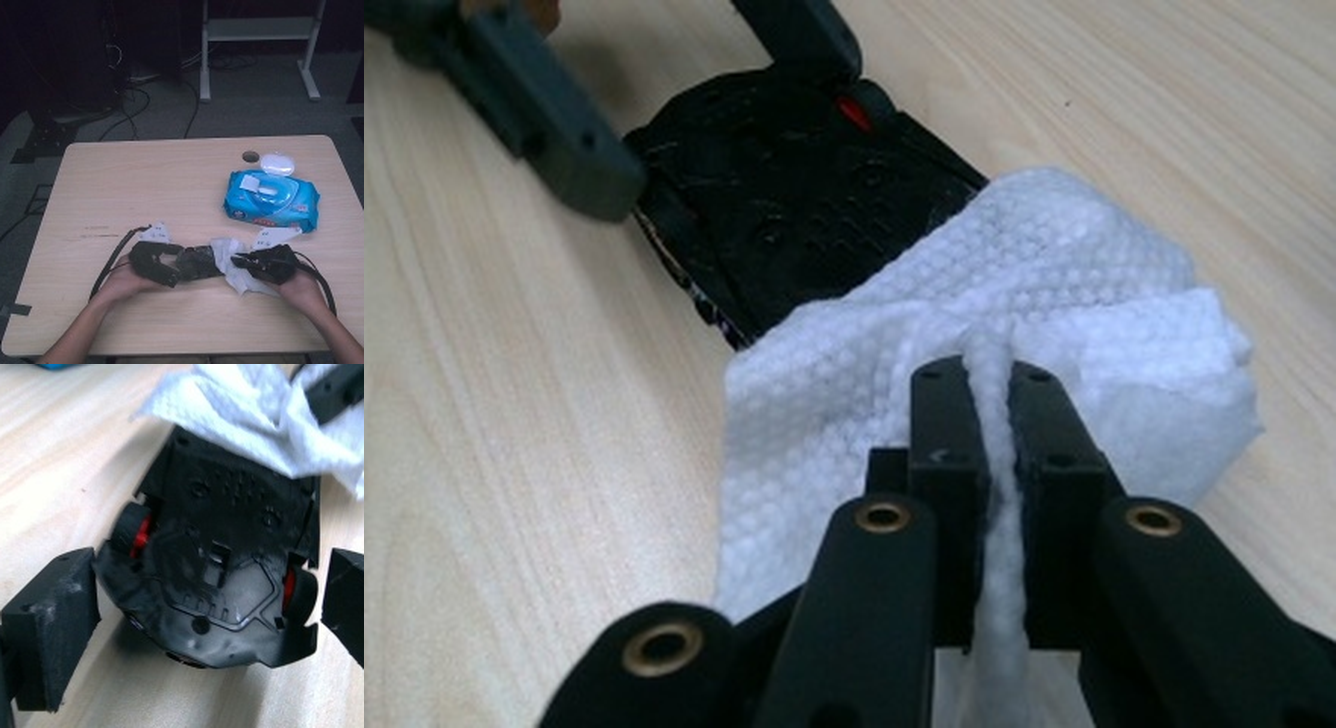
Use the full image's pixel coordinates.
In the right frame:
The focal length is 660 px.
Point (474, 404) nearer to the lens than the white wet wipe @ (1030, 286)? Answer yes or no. no
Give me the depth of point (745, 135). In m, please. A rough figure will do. approx. 0.16 m
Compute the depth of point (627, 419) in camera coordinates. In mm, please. approx. 160 mm
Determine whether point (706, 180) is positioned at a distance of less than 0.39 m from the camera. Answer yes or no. yes
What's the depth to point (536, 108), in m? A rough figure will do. approx. 0.13 m
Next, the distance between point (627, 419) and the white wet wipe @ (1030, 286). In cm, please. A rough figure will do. approx. 10 cm
